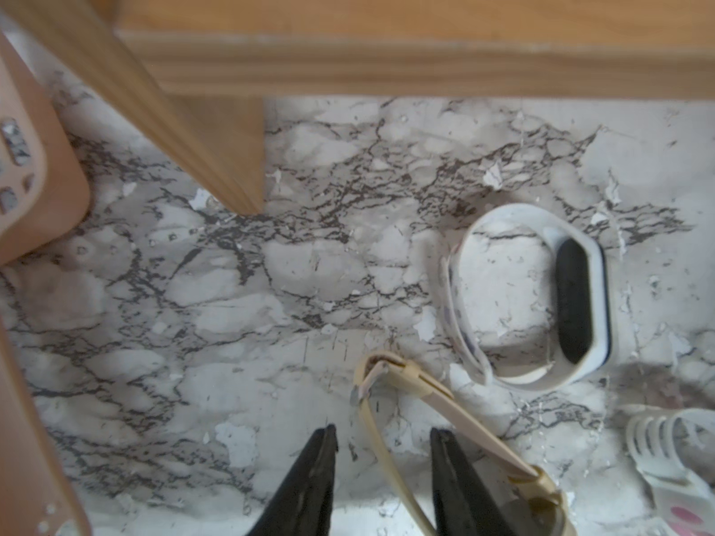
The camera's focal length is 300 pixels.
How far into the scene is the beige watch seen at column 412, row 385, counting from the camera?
The z-distance from the camera to the beige watch seen at column 412, row 385 is 0.112 m.
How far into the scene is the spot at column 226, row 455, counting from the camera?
The z-distance from the camera to the spot at column 226, row 455 is 0.115 m.
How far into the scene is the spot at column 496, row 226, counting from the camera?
The z-distance from the camera to the spot at column 496, row 226 is 0.125 m.
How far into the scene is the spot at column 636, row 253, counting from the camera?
The z-distance from the camera to the spot at column 636, row 253 is 0.123 m.
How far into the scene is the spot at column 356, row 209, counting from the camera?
The z-distance from the camera to the spot at column 356, row 209 is 0.127 m.
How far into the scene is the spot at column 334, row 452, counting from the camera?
The z-distance from the camera to the spot at column 334, row 452 is 0.097 m.
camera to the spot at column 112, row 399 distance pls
The image puts the spot at column 112, row 399 at a depth of 0.118 m.
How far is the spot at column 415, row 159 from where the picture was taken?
Looking through the camera, the spot at column 415, row 159 is about 0.130 m away.
